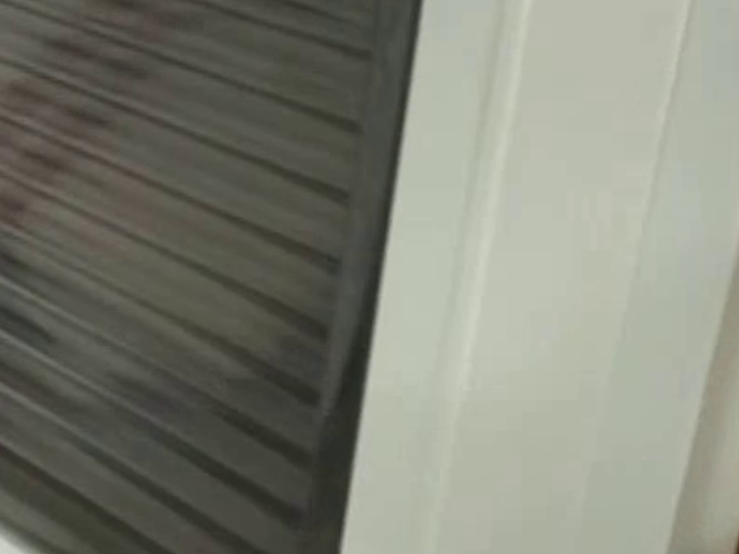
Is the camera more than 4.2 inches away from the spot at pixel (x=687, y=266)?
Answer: yes
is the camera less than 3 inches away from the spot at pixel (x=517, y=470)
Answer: no
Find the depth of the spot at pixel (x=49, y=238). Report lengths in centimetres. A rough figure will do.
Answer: 30 centimetres
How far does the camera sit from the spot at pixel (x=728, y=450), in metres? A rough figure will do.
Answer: 0.19 metres
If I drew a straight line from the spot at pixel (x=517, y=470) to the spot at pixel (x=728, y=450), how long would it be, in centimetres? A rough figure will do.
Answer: 3 centimetres
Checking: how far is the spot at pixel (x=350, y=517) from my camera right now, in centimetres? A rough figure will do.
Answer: 23 centimetres
